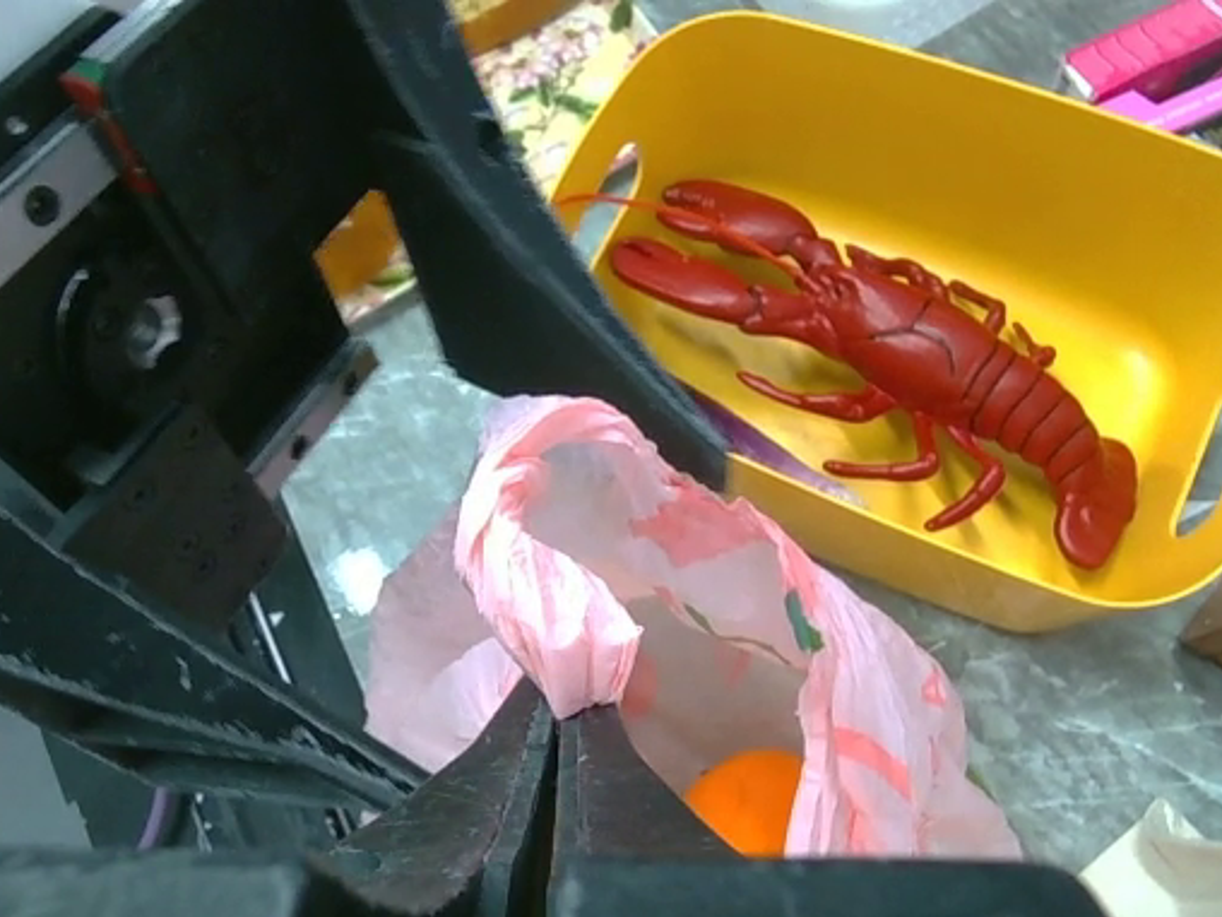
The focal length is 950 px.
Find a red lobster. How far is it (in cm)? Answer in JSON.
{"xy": [881, 314], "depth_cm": 43.5}
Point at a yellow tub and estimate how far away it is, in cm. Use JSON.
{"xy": [1148, 253], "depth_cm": 44.0}
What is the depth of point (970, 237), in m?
0.49
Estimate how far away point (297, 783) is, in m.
0.17
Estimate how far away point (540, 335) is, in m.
0.20
